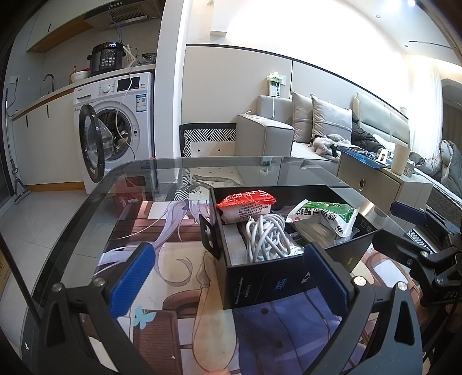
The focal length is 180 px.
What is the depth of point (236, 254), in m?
0.168
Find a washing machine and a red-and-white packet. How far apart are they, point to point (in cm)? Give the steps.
Washing machine: pixel (103, 141), depth ≈ 73.4 cm
Red-and-white packet: pixel (238, 206), depth ≈ 17.9 cm
Gap in the image plane ≈ 73.1 cm
Depth gap = 73.4 − 17.9 = 55.5 cm
Straight-line distance = √(gap in the image plane² + depth gap²) = √(73.1² + 55.5²) = 91.8 cm
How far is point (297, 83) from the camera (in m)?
1.470
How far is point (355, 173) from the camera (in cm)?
73.5
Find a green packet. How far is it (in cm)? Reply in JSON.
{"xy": [340, 215], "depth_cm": 16.6}
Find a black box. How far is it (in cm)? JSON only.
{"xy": [270, 280], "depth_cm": 13.3}
